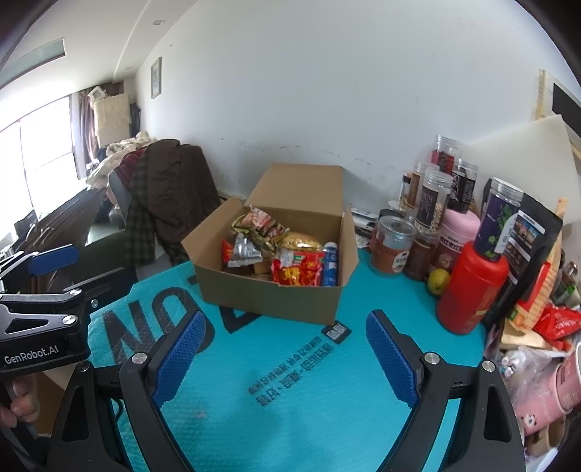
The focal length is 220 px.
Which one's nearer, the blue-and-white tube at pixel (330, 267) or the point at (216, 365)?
point at (216, 365)
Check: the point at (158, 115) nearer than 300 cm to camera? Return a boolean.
True
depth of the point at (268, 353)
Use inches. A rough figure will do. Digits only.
12
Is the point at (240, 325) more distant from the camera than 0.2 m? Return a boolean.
True
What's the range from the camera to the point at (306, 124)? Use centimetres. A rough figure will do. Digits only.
66
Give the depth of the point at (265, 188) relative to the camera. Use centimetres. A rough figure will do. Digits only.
57
